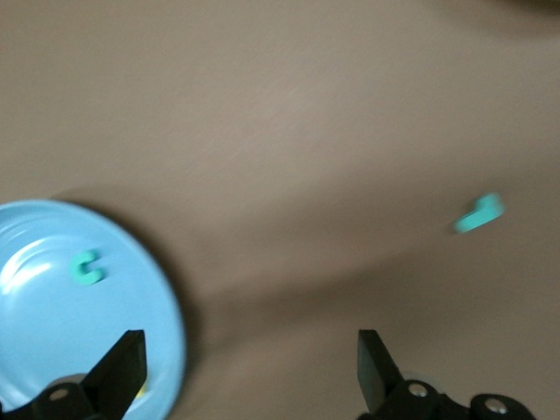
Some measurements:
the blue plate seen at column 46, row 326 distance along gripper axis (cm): 10
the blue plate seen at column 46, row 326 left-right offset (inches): left by 6
